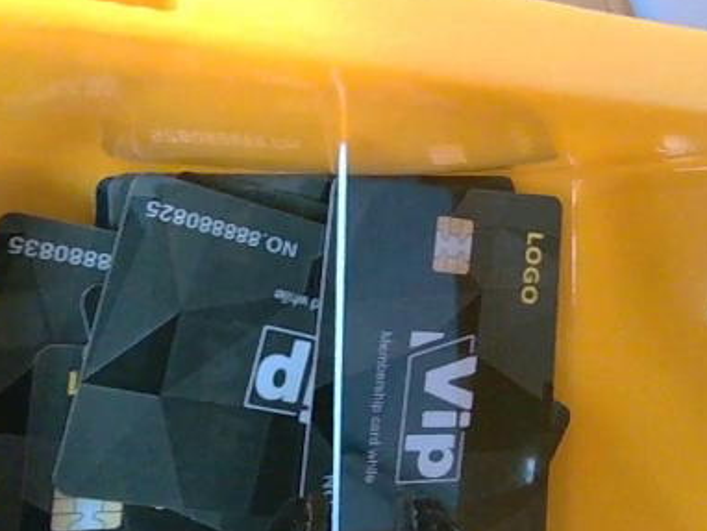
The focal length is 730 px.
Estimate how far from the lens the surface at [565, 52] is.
Roughly 2.9 inches.
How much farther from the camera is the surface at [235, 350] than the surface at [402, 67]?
Roughly 2.3 inches.
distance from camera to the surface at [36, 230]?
Roughly 4.5 inches.
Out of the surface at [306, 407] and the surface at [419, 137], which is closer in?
The surface at [419, 137].
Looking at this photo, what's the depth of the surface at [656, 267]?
Roughly 5.8 inches.
